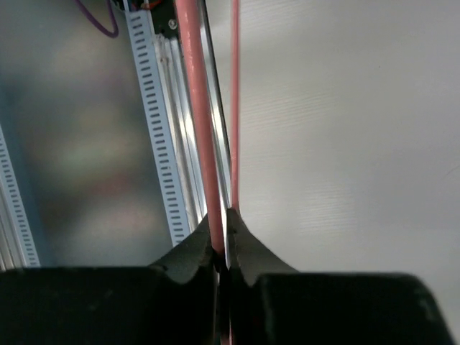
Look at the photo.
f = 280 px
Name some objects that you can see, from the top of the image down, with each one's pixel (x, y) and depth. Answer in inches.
1. slotted metal strip: [141, 38]; 17.4 in
2. slotted metal strip: [18, 249]; 24.7 in

